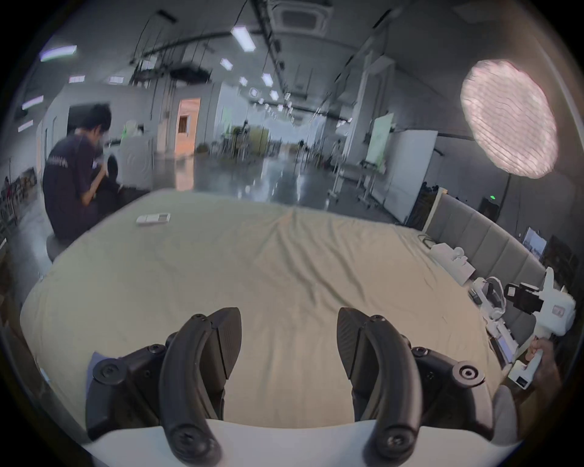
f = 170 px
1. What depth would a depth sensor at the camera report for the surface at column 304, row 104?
5.84 m.
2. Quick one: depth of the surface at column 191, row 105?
4.85 m.
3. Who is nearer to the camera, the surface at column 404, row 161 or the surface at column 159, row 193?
The surface at column 159, row 193.
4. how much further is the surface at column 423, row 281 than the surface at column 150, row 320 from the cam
0.34 m.
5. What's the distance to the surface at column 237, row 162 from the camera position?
4.76 m.
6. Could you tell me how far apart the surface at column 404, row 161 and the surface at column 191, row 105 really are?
7.55 m.
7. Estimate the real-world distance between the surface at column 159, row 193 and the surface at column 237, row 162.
4.45 m.
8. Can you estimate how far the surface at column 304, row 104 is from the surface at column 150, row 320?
7.94 m.
